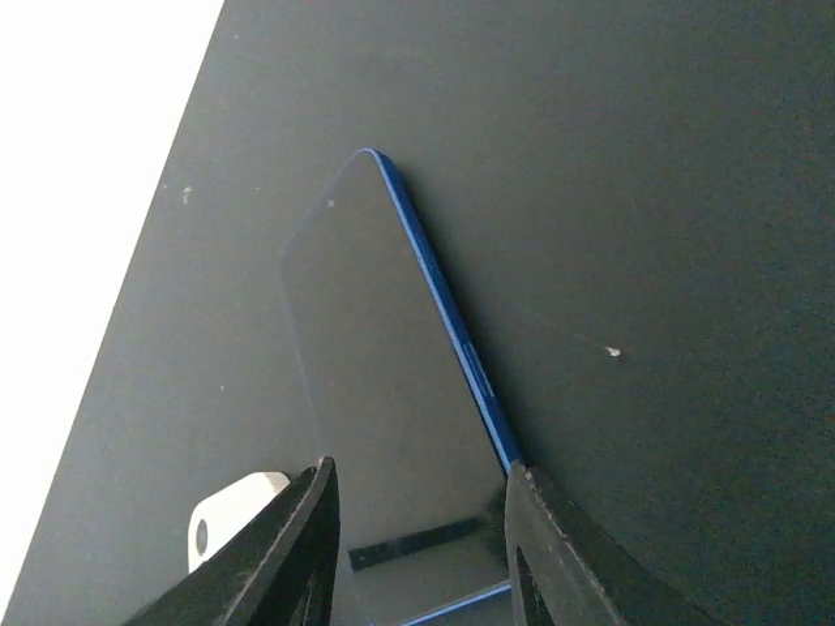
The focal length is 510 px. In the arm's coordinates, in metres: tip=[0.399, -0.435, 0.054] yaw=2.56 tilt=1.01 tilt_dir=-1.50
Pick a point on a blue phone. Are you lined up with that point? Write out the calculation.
Blue phone: pixel (410, 423)
Going straight down, the gripper lands at: (422, 493)
Error right in the picture ≈ -0.038 m
Error up in the picture ≈ 0.017 m
Picture right, in the arm's axes = (cos(yaw), sin(yaw)) = (cos(2.56), sin(2.56)) = (-0.836, 0.549)
Picture up, in the arm's axes = (-sin(yaw), cos(yaw)) = (-0.549, -0.836)
Move = error right × picture right + error up × picture up = -0.038 × (-0.836, 0.549) + 0.017 × (-0.549, -0.836) = (0.022, -0.035) m
Target = tip + move = (0.399, -0.435) + (0.022, -0.035) = (0.421, -0.470) m
Length of the move = √(0.022² + (-0.035)²) = 0.041 m
Lined up (within 0.02 m)? 0.041 ≥ 0.02, so no
